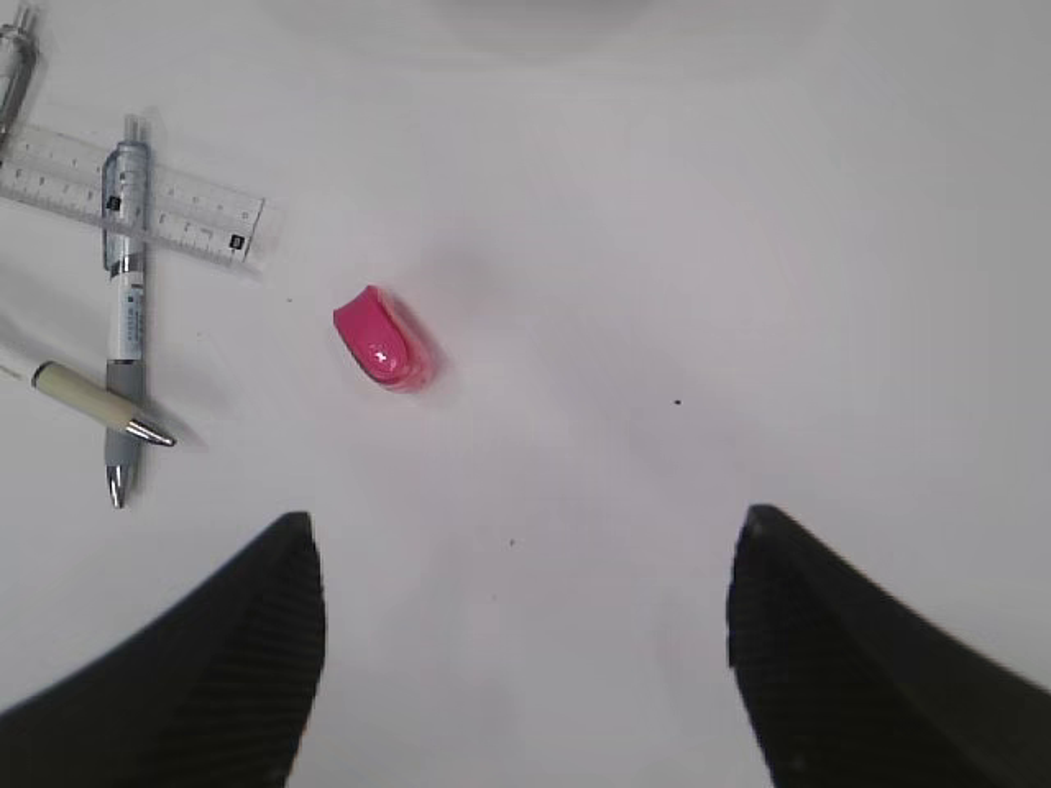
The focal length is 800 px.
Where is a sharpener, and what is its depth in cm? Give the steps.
Location: (383, 340)
Endpoints: (354, 297), (420, 388)
Size in pixels = √((420 - 354)² + (388 - 297)²) = 112 px
True size ≈ 4.0 cm
Distance = focal length · true size / size in pixels = 800 · 4.0 / 112 = 28.6 cm
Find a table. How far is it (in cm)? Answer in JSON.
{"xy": [738, 247], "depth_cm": 30.0}
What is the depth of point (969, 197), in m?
0.295
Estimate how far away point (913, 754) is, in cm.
6.8
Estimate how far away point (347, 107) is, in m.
0.313
